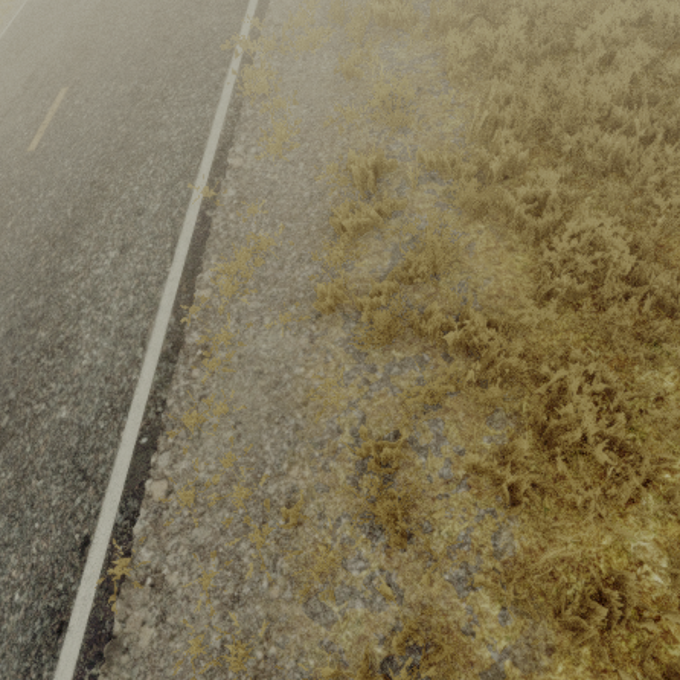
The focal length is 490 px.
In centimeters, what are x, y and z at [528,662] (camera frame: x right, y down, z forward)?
(135, 230, 358)

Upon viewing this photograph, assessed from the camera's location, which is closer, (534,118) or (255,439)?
(255,439)

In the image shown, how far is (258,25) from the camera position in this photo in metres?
8.72

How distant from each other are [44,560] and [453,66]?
754cm

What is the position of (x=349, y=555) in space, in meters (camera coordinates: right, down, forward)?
(0.08, 1.80, 4.16)

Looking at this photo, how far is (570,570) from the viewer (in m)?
3.84

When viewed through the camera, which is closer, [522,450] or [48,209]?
[522,450]

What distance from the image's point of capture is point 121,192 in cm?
716

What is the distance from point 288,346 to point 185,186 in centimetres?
322

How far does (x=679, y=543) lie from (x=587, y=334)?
73.0 inches

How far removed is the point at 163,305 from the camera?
591 centimetres

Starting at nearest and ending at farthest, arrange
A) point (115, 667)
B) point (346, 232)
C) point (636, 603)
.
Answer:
point (636, 603)
point (115, 667)
point (346, 232)

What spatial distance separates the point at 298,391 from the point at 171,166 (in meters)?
4.31

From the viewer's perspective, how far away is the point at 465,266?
5251mm

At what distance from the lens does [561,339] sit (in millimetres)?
4658

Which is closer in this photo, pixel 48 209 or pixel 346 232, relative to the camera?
pixel 346 232

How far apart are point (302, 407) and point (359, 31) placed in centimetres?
621

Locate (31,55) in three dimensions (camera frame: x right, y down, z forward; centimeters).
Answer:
(-680, -627, 1052)

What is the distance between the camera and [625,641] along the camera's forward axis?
11.7 feet

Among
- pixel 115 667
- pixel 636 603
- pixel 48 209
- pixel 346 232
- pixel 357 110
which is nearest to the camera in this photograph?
pixel 636 603

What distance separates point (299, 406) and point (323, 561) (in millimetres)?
1477

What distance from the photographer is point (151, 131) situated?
7.74 m

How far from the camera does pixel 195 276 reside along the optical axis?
6150 millimetres
